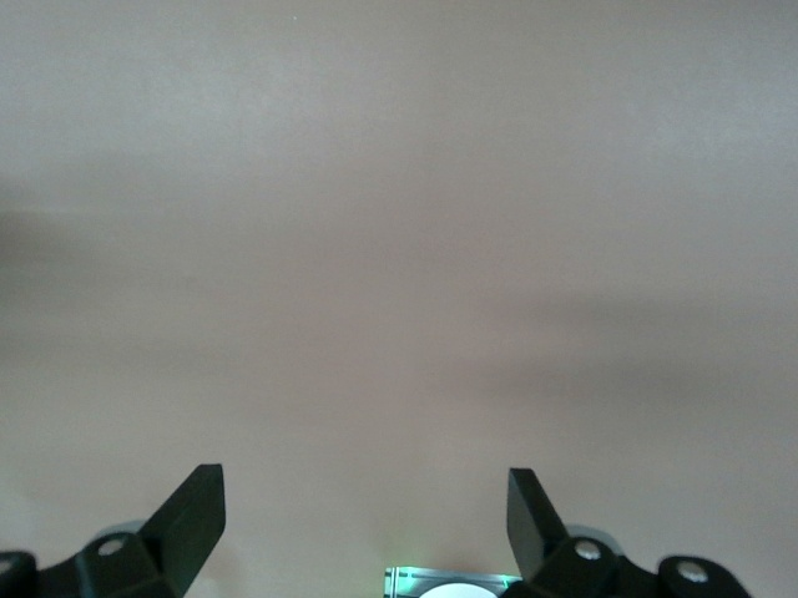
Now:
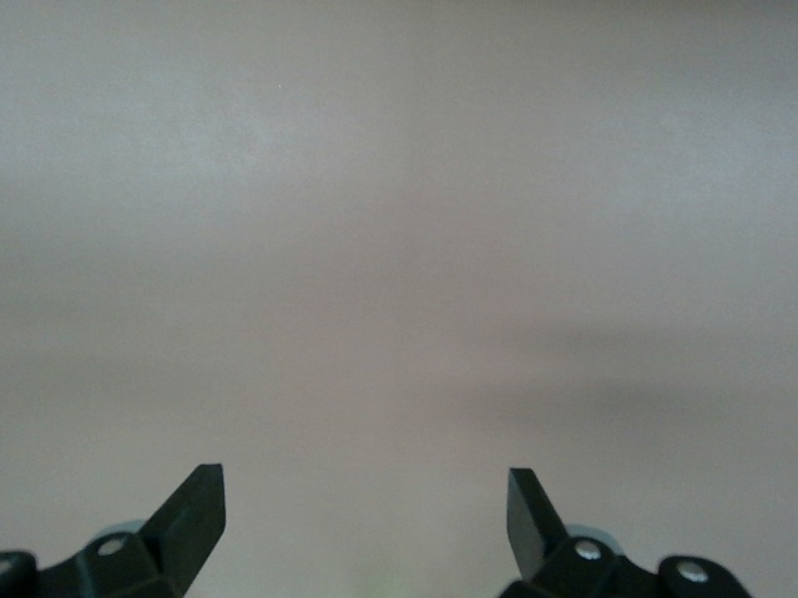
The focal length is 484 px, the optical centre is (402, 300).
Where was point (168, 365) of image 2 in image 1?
[187, 315]
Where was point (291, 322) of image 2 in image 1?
[309, 271]
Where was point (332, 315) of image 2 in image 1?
[351, 264]
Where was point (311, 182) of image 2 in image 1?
[329, 123]
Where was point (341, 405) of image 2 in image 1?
[361, 357]
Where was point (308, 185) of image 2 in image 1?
[326, 126]
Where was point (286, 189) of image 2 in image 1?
[303, 131]
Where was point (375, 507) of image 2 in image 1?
[396, 459]
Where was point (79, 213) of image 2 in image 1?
[91, 158]
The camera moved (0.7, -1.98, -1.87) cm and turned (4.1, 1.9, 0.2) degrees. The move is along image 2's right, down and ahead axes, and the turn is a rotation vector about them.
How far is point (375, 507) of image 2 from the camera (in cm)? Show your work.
In image 1: (396, 459)
Lens distortion: small
Corrected for the turn = (396, 459) rotated by (-4.1, -1.9, -0.2) degrees = (380, 499)
Shift in y = 499 - 507 = -8 px, too small to triangulate
Depth: about 62.1 cm
